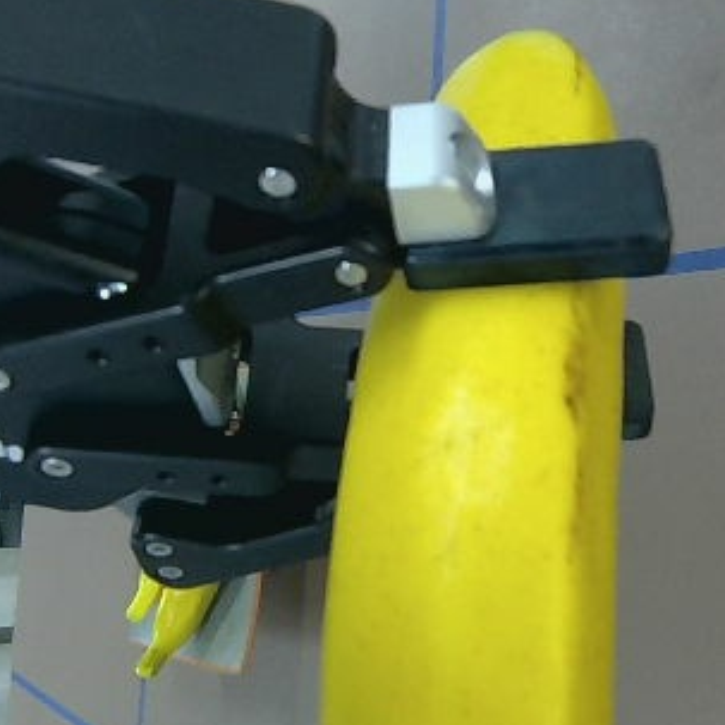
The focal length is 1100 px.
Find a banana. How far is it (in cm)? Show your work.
Pixel: (470, 616)
Edges: (329, 603), (614, 609)
Size in the image = √((614 - 329)² + (609 - 603)²) = 285 px
Real size ≈ 3.9 cm
Distance from the camera = focal length · real size / size in the image = 1100 · 3.9 / 285 = 15.1 cm
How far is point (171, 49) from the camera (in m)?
0.139
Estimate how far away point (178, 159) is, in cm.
14.2
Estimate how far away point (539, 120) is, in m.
0.175
